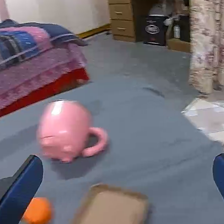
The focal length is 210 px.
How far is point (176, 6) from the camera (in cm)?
184.1
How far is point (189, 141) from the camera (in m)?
0.304
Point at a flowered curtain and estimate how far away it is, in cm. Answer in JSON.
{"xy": [222, 12], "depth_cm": 101.4}
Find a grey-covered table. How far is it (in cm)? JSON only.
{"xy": [160, 127], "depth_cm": 34.0}
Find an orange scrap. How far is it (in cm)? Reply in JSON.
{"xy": [38, 211], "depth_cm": 21.8}
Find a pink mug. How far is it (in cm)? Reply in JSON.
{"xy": [66, 131], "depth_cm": 28.0}
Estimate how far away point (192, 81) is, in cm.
122.9
